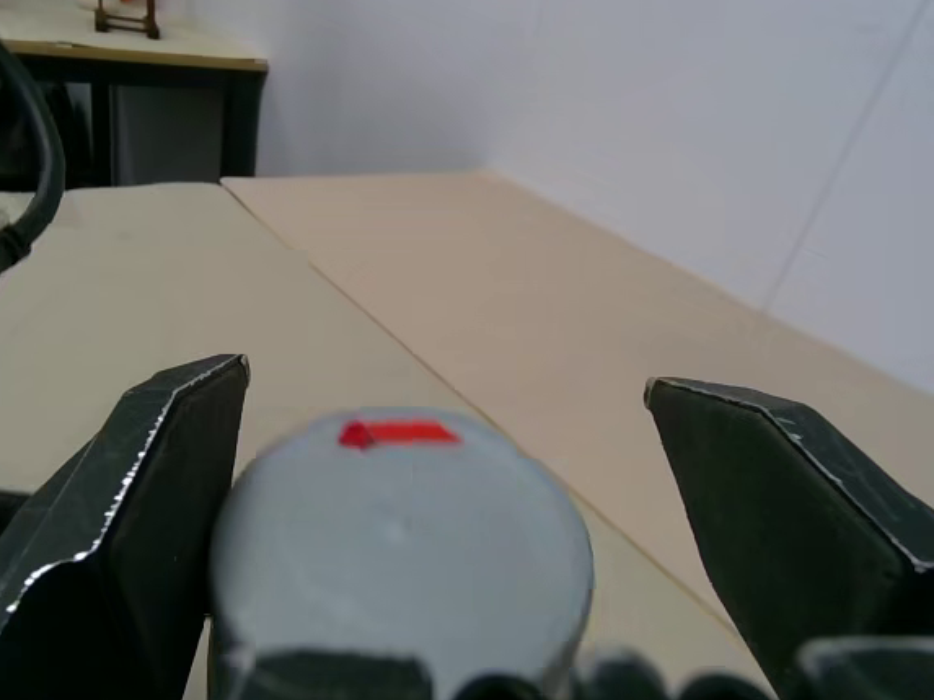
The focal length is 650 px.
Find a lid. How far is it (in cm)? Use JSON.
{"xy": [400, 540], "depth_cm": 6.8}
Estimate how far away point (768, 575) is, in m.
0.07
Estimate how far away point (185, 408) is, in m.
0.07
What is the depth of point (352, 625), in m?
0.06
